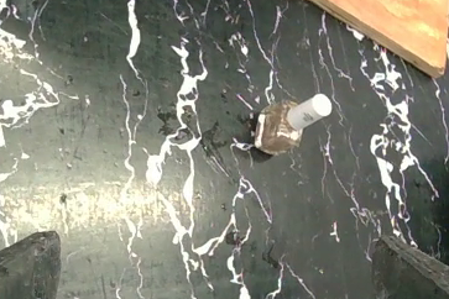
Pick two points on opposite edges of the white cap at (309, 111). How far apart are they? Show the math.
Real span ~ 3.1 cm
Opposite edges: (290, 122), (329, 101)
Apparent span = sqrt((329 - 290)**2 + (122 - 101)**2) = 44 px
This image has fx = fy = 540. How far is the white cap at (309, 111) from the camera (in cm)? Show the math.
Depth = focal length * real span / apparent span = 540 * 3.1 / 44 = 38.0 cm
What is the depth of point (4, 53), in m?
0.333
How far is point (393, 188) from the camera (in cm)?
47.6
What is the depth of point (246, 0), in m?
0.440
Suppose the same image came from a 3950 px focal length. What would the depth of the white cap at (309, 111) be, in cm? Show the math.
Depth = focal length * real span / apparent span = 3950 * 3.1 / 44 = 278.3 cm
